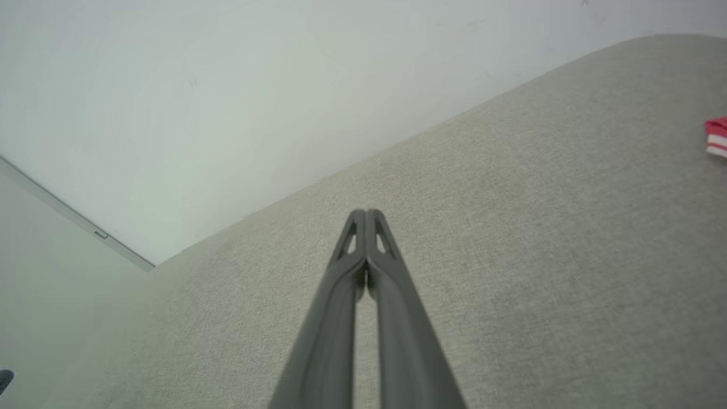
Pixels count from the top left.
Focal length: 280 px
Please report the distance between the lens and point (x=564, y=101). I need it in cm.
around 29.6 centimeters
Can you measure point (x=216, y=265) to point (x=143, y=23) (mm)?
around 506 millimeters
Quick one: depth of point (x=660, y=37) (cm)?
around 32.7 centimeters
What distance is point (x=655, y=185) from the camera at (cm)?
around 17.9 centimeters
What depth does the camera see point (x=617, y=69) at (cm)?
around 29.9 centimeters
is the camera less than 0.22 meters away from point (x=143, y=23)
no
